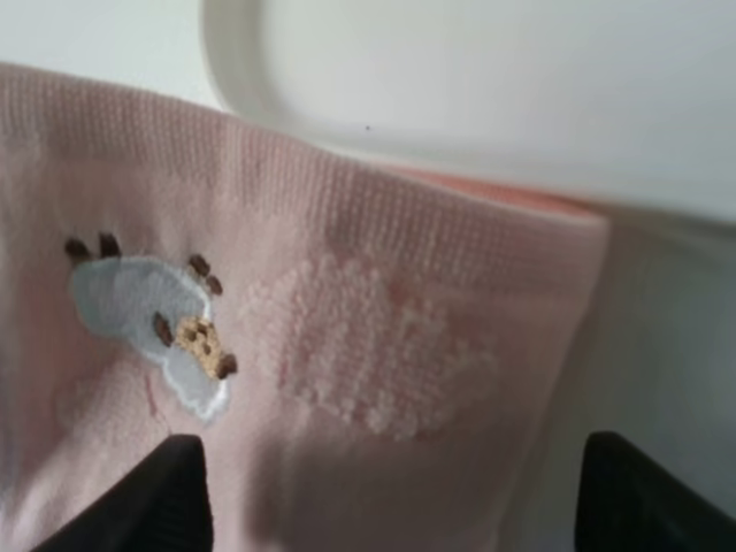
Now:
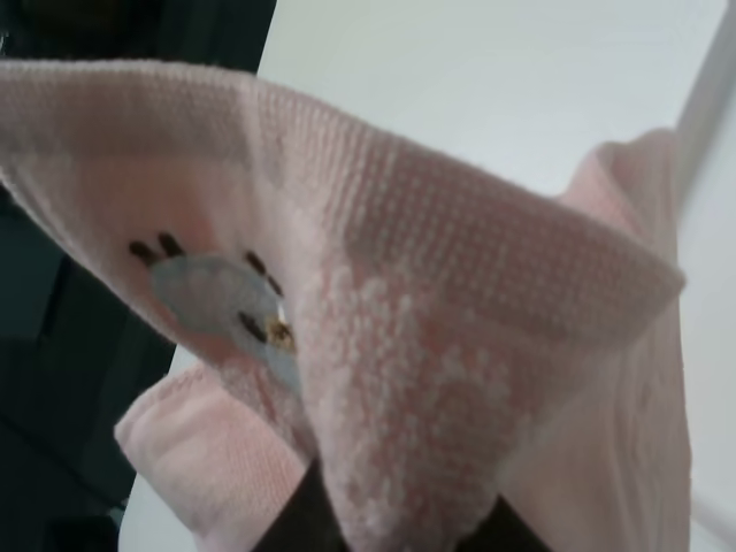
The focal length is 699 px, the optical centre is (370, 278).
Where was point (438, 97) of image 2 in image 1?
out of view
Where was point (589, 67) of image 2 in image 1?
out of view
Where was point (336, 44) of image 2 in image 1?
out of view
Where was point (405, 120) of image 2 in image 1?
out of view
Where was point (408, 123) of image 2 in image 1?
out of view
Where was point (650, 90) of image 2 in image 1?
out of view
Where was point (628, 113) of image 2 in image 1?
out of view
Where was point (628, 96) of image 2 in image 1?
out of view
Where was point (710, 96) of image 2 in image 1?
out of view
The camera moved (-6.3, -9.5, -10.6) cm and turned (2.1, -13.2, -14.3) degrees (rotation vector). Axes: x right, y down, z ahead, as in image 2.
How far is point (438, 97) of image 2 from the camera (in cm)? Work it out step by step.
In image 1: out of view, so can't triangulate
Depth by eye ≈ 42.0 cm
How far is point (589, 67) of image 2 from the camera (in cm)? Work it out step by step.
In image 1: out of view, so can't triangulate
Depth by eye ≈ 33.3 cm
